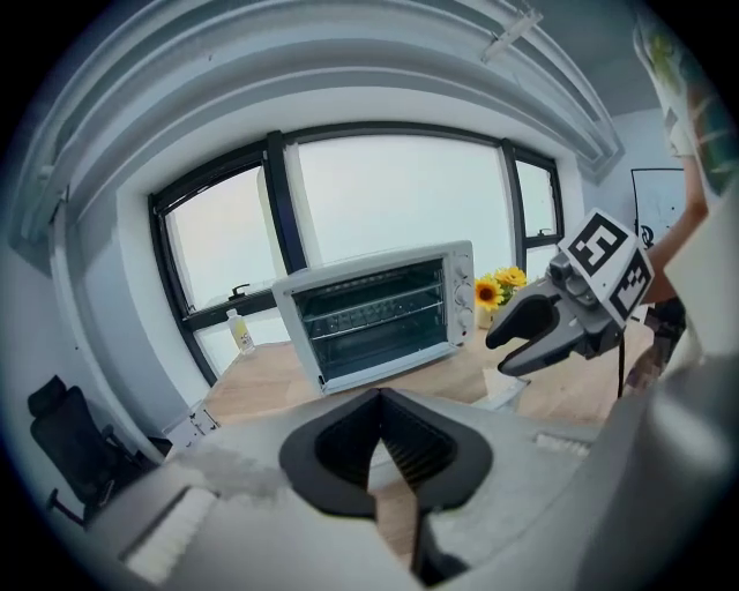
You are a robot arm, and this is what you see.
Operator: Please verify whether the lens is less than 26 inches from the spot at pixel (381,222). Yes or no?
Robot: No.
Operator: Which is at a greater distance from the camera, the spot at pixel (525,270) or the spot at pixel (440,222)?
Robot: The spot at pixel (525,270).
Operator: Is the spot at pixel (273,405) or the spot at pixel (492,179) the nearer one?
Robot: The spot at pixel (273,405).
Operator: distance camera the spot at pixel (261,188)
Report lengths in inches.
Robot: 31.9 inches.
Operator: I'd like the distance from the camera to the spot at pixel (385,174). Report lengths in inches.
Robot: 36.8 inches.
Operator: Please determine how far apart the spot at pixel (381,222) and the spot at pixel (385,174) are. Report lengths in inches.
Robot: 11.8 inches.
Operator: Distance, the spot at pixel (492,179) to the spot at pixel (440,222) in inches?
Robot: 25.9 inches.
